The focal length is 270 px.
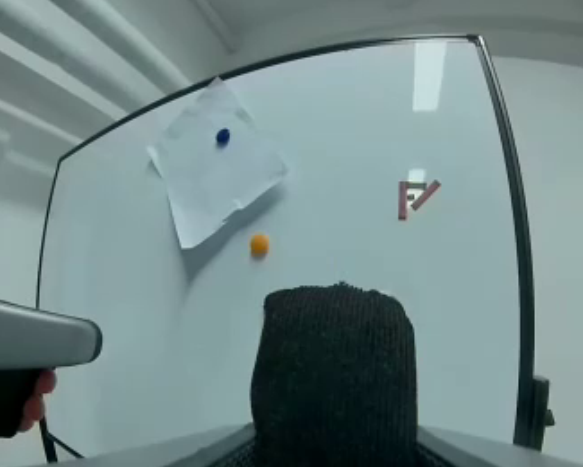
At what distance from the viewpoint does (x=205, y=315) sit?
427 millimetres

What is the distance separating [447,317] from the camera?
0.293 m

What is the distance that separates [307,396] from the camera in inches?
3.21

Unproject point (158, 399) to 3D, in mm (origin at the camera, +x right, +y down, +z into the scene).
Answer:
(-257, 293, 424)

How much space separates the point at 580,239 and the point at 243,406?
131.0 cm

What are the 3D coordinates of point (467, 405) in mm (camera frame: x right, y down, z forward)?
(219, 209, 250)

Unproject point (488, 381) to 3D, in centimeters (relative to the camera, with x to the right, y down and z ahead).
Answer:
(24.5, 17.7, 24.9)

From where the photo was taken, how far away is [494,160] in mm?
323

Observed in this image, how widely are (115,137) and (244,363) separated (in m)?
0.676

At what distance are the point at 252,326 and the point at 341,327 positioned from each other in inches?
12.99

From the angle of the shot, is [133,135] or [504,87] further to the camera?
[504,87]

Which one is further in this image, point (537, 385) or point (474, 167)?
point (474, 167)

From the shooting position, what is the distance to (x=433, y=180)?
34.9 cm

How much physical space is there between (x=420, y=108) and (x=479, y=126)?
9.3 cm

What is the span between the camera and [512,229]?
0.291 m

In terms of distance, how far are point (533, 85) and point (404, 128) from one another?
4.348 ft

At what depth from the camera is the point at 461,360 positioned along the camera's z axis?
0.889 ft

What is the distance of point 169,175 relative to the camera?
54.0 cm

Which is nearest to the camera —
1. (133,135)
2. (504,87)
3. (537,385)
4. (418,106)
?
(537,385)

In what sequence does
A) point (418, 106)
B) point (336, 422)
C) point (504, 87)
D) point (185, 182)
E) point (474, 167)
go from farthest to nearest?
point (504, 87) > point (185, 182) > point (418, 106) > point (474, 167) > point (336, 422)

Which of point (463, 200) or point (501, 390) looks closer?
point (501, 390)

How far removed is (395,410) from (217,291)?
0.391 m

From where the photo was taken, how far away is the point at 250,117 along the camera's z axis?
19.61 inches
